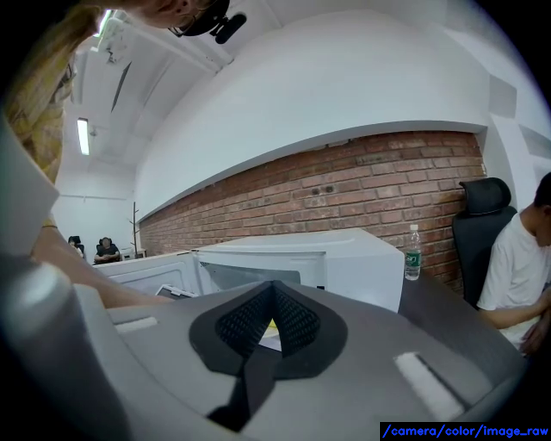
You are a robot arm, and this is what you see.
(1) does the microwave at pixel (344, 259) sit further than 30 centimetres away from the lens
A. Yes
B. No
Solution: B
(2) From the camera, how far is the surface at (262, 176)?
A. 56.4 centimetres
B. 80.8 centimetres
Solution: B
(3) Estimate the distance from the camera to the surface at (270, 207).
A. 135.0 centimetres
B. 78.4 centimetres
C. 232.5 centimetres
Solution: B
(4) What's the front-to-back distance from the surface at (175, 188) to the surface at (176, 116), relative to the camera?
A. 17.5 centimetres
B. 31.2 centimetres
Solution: A
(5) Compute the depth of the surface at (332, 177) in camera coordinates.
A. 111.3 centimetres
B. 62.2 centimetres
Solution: B
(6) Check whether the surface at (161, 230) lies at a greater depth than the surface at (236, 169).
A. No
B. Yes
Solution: B
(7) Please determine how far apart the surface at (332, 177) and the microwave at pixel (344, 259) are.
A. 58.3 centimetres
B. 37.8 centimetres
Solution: A
